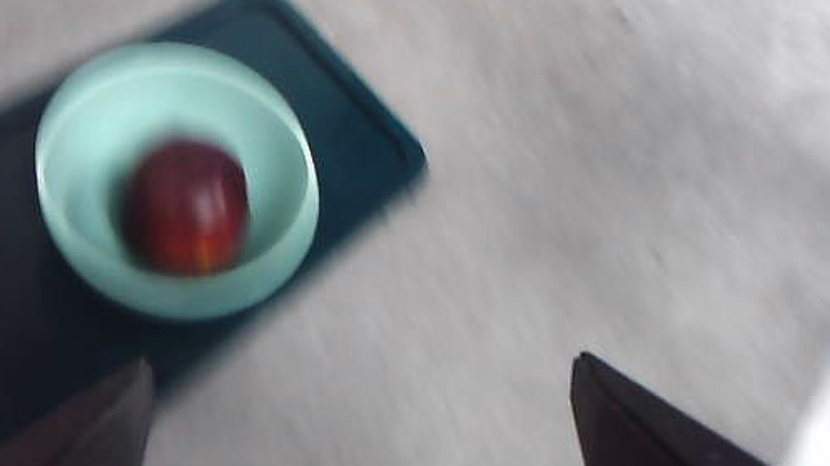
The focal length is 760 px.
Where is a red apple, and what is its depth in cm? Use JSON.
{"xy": [187, 194], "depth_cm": 33.6}
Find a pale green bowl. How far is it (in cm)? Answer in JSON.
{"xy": [139, 96], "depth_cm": 37.1}
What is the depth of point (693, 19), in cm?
61.2
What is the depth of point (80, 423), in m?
0.099
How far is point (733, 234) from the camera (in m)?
0.516
